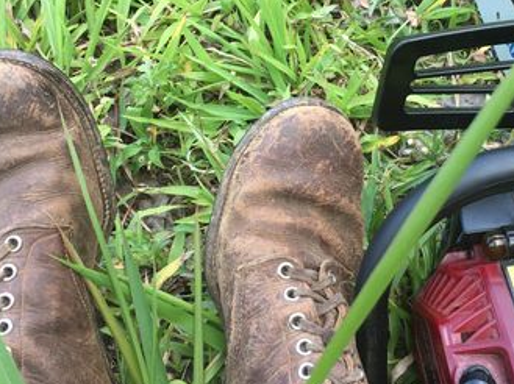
Relative to the camera, is the red engine cover nearer than the boot sole at (x=230, y=177)? Write 1 for yes and 0 for no. 1
Relative to the camera, is the spot at (x=133, y=166) nearer than the chainsaw front handle bar? Write 1 for yes and 0 for no. 0
Distance of the chainsaw front handle bar at (x=466, y=192) relative to the boot sole at (x=230, y=177)? Approximately 9.5 in.
Depth of the spot at (x=11, y=305) from the viewer? Approximately 34.6 in.
What is the depth value of the spot at (x=5, y=92)? Approximately 36.9 in.
What's the z-distance of the spot at (x=277, y=345) from the camera? Approximately 34.4 in.
Please compute the straight-line distance between the red engine cover at (x=478, y=339) and the spot at (x=11, y=305). Approximately 12.6 in.
Say how far the spot at (x=5, y=92) is from the spot at (x=277, y=345). Approximately 10.8 in.
